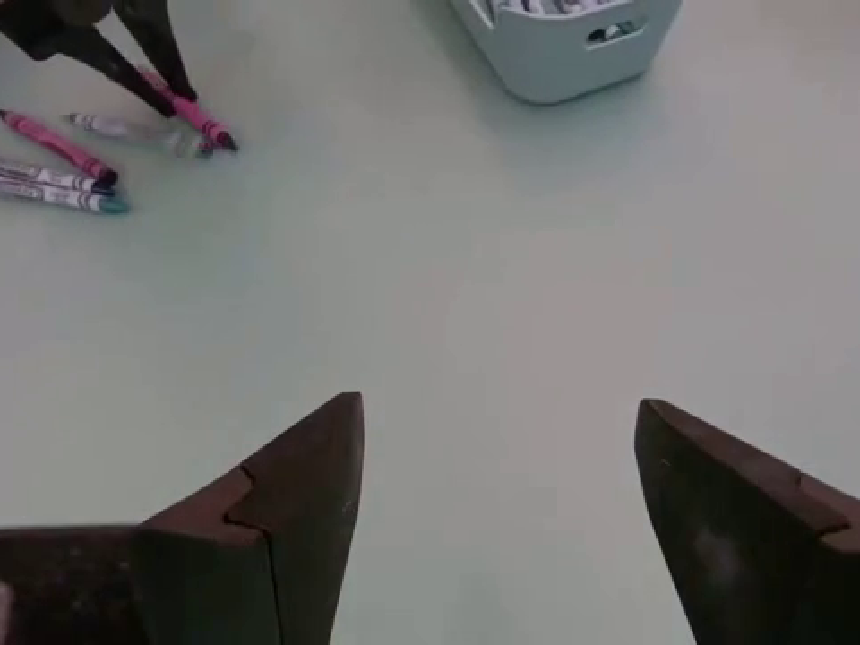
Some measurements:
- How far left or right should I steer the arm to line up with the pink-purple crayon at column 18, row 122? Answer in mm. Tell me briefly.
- Should be 246 millimeters left.
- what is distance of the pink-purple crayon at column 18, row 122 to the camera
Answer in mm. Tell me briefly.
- About 314 millimeters from the camera.
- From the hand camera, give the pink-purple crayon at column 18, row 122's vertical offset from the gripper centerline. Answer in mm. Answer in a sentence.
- Go 50 millimeters up.
